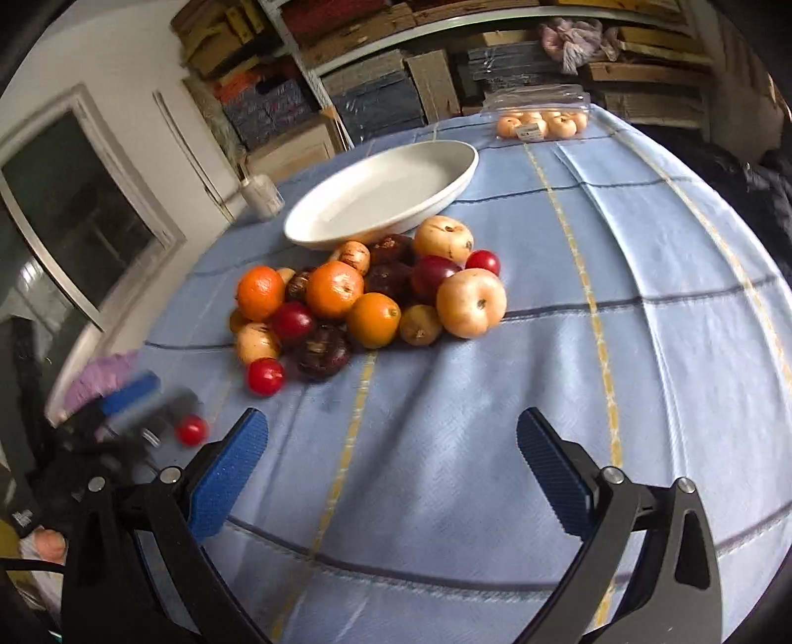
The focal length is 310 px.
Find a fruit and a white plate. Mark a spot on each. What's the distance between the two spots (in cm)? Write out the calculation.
Fruit: pixel (471, 300), depth ≈ 17.4 cm
White plate: pixel (386, 193), depth ≈ 38.2 cm
Difference in the image plane ≈ 17.2 cm
Depth difference = 38.2 - 17.4 = 20.8 cm
Straight-line distance = sqrt(difference in the image plane^2 + depth difference^2) = sqrt(17.2^2 + 20.8^2) = 27.0 cm
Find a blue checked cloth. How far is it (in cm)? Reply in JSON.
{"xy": [391, 515], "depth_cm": 13.9}
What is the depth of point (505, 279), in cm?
21.4
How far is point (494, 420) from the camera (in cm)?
15.4
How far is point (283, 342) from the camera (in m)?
0.23
